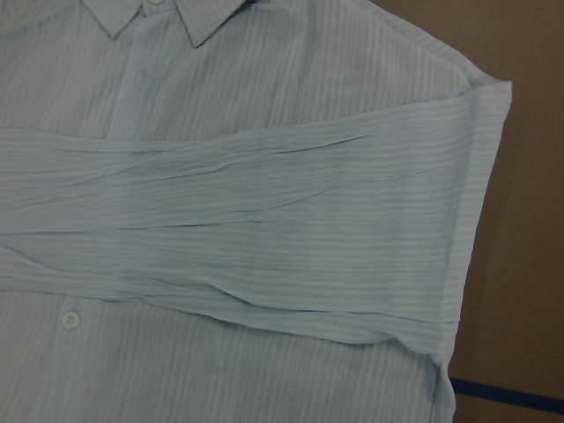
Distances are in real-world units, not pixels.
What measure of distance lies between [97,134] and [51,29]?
9.8 cm

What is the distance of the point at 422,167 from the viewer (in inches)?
11.64

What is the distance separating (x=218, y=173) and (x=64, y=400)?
7.67 inches

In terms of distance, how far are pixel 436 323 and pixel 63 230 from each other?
27.3 centimetres

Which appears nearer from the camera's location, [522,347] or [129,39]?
[522,347]

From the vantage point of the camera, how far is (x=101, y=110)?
315 mm

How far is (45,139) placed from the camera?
1.026 feet

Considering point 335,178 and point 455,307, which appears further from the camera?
point 335,178

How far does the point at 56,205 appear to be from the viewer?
1.000 ft

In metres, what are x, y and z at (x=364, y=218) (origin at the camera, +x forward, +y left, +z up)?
(0.295, -0.059, -0.006)

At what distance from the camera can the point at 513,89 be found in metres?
0.304

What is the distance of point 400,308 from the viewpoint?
27.8 centimetres

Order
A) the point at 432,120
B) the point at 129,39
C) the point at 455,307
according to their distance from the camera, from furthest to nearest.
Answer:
the point at 129,39 → the point at 432,120 → the point at 455,307

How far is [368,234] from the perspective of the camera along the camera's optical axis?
293 mm

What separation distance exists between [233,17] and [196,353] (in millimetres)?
255

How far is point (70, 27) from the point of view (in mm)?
324

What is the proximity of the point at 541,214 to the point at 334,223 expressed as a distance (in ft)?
0.487

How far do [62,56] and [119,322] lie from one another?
0.695 ft

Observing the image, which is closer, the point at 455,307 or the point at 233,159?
the point at 455,307

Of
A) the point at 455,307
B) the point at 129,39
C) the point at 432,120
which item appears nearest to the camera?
the point at 455,307

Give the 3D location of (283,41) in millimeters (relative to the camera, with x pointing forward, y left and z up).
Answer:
(314, 0, 130)

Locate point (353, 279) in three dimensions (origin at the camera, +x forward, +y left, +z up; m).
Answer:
(0.288, -0.050, -0.049)

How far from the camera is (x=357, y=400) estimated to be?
0.279 meters
